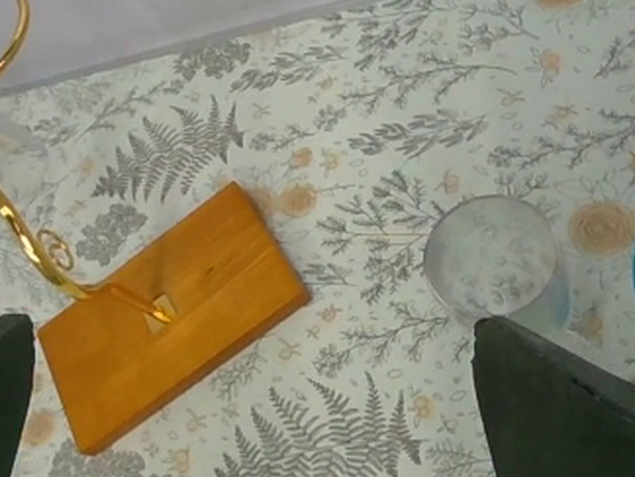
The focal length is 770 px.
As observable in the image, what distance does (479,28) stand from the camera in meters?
0.612

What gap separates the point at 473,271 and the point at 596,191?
0.246 metres

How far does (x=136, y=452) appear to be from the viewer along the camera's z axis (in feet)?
1.889

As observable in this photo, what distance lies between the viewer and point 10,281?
69.5 cm

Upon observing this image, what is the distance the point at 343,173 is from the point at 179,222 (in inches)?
5.87

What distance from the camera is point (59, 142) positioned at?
0.743 m

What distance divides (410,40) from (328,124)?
9.6 cm

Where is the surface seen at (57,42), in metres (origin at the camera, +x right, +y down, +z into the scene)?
(-0.260, -0.197, 0.749)

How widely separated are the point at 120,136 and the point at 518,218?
19.12 inches

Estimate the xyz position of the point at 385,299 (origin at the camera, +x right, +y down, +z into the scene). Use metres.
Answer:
(0.047, 0.043, 0.551)

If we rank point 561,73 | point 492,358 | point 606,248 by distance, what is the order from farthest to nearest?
point 561,73, point 606,248, point 492,358

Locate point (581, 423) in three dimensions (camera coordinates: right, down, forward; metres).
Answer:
(0.034, 0.024, 0.104)

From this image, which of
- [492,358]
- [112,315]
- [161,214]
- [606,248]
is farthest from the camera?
[161,214]

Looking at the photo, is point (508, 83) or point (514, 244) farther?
point (508, 83)

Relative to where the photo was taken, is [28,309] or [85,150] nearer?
[28,309]

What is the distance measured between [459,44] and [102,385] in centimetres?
38.6

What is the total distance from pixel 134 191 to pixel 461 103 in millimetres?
293

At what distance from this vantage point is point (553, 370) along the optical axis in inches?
4.48

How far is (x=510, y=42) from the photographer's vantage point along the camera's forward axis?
0.597 m

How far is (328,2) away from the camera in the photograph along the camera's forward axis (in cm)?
68.0

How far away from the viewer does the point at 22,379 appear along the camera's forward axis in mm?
140

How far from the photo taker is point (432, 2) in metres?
0.639
